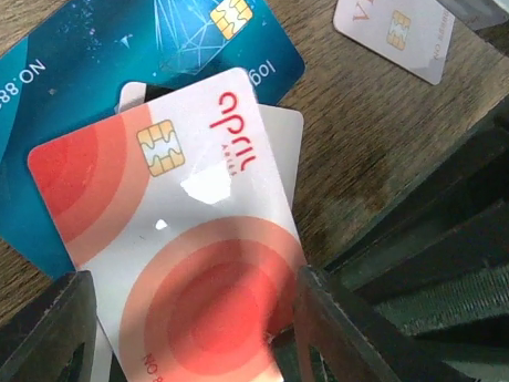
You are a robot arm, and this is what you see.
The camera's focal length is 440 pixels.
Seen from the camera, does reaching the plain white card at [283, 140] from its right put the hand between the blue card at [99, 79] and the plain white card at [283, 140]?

No

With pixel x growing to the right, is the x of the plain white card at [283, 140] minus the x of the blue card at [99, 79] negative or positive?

Positive

